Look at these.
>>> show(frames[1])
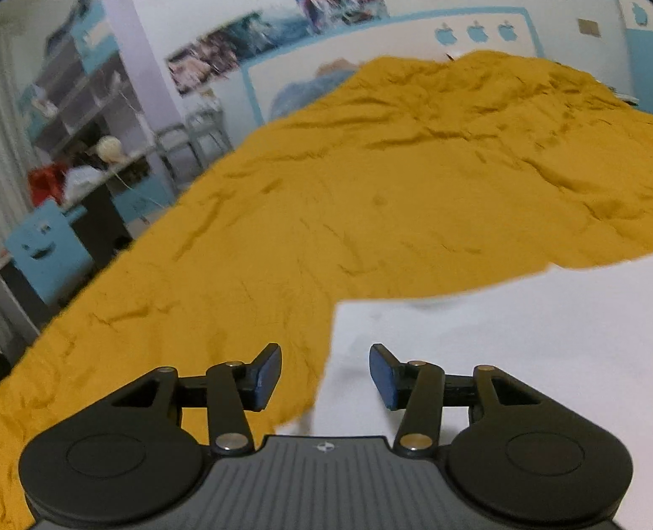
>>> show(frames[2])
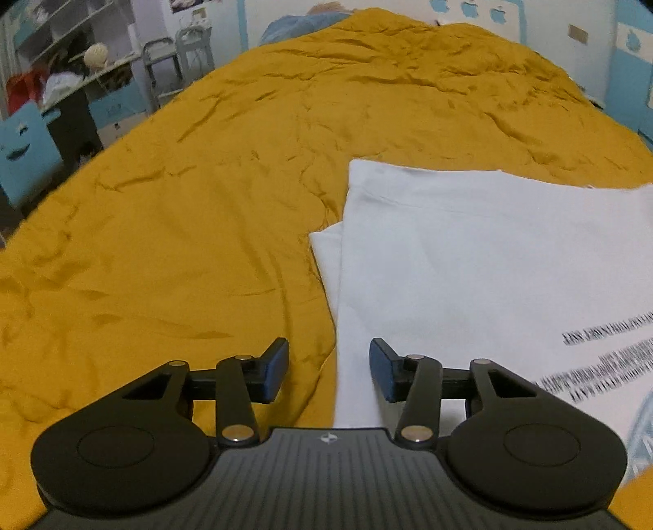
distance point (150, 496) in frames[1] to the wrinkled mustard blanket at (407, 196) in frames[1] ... 423mm
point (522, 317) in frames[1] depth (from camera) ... 186mm
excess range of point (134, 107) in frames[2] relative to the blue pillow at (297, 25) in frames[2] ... 284mm
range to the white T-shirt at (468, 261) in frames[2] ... 210mm
